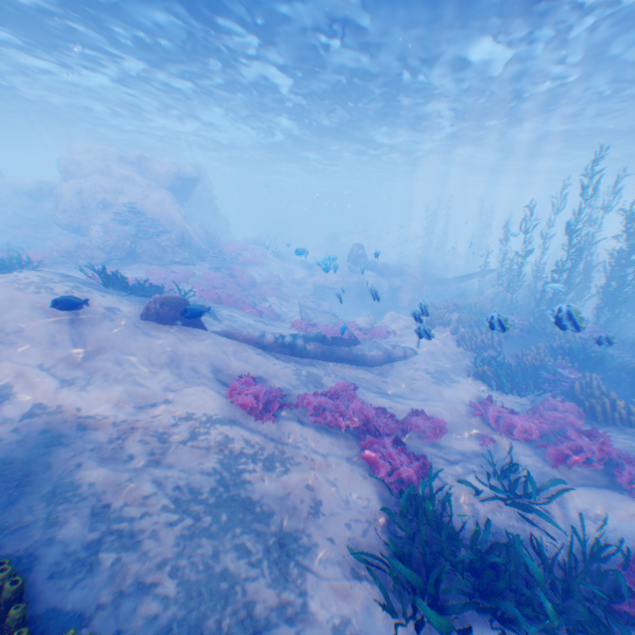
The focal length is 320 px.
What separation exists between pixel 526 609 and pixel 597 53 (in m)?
19.8

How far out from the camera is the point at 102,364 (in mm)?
7594

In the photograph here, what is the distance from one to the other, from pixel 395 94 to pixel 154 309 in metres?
19.0

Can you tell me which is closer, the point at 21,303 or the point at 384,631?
the point at 384,631

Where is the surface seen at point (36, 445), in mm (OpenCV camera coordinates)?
(-4976, 2273, 5617)

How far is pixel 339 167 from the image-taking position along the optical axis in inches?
1855

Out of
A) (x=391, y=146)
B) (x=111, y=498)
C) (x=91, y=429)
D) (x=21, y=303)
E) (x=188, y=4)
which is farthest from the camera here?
(x=391, y=146)

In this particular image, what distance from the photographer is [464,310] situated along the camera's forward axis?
693 inches

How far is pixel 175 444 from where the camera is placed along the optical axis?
244 inches

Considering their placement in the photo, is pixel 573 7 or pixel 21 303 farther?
pixel 573 7

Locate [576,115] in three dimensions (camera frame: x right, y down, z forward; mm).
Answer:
(16740, -13027, 20484)

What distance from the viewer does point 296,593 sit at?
454 cm

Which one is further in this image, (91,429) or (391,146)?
(391,146)

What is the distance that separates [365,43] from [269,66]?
561 centimetres

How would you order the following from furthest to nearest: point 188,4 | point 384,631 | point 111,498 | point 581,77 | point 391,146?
point 391,146
point 581,77
point 188,4
point 111,498
point 384,631

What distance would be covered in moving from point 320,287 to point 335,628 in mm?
23372

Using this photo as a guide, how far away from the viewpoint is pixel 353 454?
7.36 meters

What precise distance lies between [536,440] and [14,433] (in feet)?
38.2

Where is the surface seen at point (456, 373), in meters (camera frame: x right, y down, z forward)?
(5.46, 2.19, 12.43)

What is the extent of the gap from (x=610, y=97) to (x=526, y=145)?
11.4 metres

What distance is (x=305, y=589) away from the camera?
15.1 ft

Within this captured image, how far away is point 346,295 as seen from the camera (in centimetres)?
2742

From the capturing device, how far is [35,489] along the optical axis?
4957 mm
